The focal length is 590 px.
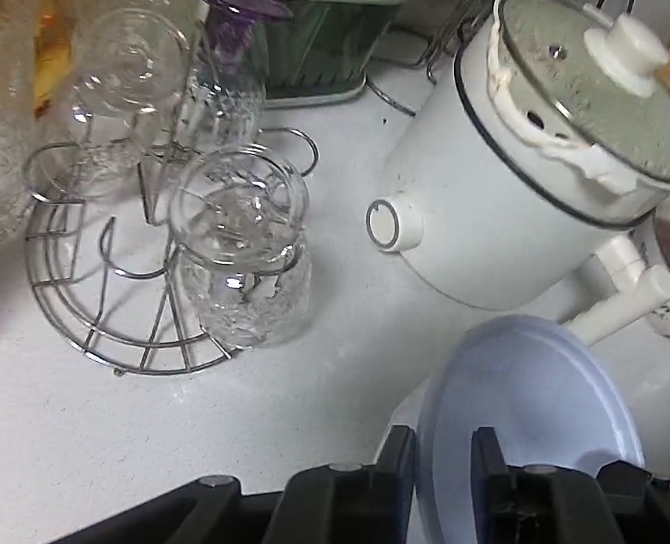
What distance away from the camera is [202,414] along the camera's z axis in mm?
324

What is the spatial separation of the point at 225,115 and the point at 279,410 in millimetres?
172

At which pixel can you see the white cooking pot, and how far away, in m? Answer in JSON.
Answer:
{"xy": [526, 188], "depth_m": 0.325}

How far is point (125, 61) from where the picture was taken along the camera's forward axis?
0.269 metres

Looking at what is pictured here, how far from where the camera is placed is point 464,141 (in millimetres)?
344

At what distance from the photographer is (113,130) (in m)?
0.297

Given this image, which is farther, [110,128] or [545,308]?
[545,308]

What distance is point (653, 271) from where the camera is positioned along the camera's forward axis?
33.4 centimetres

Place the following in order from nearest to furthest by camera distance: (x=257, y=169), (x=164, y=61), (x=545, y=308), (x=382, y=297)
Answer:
(x=257, y=169) < (x=164, y=61) < (x=382, y=297) < (x=545, y=308)

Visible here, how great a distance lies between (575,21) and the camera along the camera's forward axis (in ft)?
1.094

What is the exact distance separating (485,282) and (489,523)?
314mm

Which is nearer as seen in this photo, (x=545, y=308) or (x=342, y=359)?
(x=342, y=359)

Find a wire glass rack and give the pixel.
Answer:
[133,282]

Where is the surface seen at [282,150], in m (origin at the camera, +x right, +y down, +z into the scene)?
(-0.042, -0.093, 0.446)

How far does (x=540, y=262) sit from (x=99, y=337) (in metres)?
0.281

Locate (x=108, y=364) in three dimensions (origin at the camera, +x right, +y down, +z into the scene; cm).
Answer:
(-12.9, 4.9, 31.2)

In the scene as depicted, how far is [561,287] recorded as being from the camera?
1.596 feet

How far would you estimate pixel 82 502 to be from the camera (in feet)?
0.897

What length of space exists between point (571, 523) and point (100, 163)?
30.5cm
